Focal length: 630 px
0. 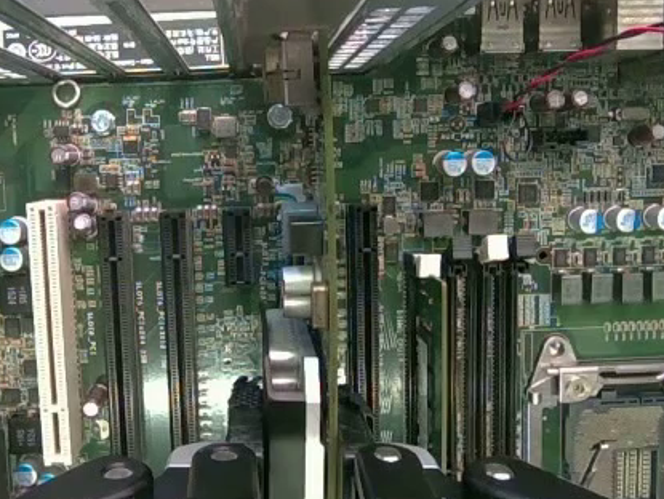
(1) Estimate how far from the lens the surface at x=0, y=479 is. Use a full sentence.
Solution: The photo places the surface at x=0, y=479 at a depth of 0.200 metres.
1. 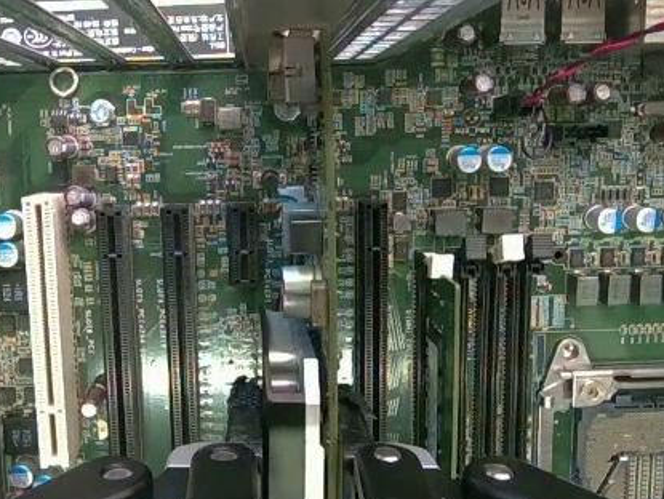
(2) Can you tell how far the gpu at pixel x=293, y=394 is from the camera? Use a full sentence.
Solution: In this image, the depth of the gpu at pixel x=293, y=394 is roughly 0.128 metres.
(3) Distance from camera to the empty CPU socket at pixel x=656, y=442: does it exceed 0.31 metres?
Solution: no
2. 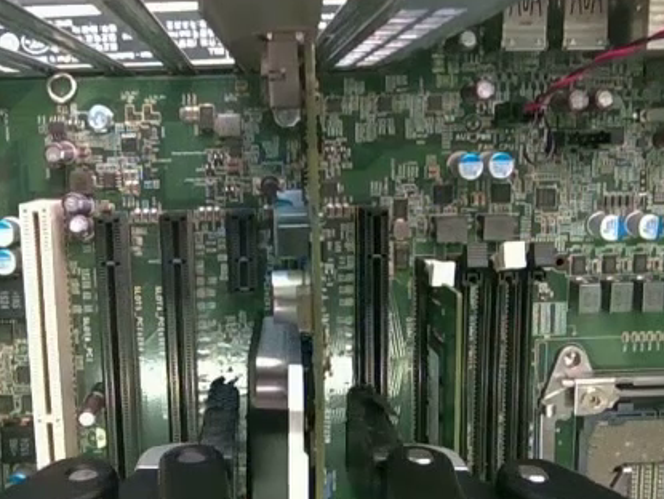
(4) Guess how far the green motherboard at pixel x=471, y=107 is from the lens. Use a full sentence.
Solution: Relative to the camera, the green motherboard at pixel x=471, y=107 sits at a depth of 0.203 metres.
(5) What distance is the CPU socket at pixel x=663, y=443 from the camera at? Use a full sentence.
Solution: Looking through the camera, the CPU socket at pixel x=663, y=443 is about 0.229 metres away.
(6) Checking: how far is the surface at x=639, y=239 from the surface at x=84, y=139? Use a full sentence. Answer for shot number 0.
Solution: Between the surface at x=639, y=239 and the surface at x=84, y=139, the distance is 0.191 metres.
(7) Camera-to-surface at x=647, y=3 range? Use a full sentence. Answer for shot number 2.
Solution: From the lens, the surface at x=647, y=3 is about 0.177 metres away.
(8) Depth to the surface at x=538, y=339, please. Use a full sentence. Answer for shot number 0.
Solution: The surface at x=538, y=339 is at a depth of 0.228 metres.
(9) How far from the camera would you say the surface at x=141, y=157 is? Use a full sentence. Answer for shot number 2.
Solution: The estimated depth of the surface at x=141, y=157 from the camera is 0.192 metres.
